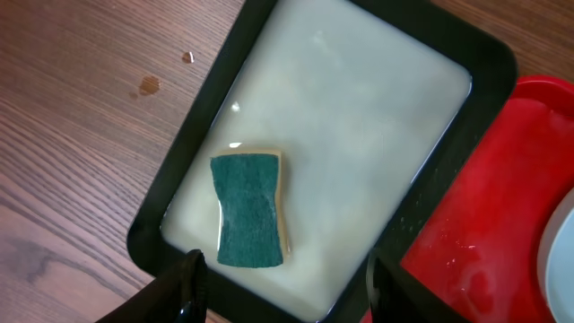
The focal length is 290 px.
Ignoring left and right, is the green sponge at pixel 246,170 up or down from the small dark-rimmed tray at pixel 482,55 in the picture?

Down.

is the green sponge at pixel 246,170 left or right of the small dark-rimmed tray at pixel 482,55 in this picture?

Left.

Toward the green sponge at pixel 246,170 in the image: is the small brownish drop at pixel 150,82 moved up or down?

Down.

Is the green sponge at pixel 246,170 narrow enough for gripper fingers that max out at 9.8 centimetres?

Yes.

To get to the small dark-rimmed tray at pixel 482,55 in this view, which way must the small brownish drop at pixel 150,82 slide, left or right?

Right.

